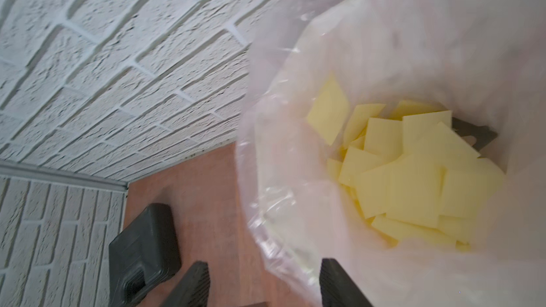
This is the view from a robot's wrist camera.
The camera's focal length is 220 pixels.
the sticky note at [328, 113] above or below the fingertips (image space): Above
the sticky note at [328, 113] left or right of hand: Right
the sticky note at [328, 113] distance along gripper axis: 15 centimeters
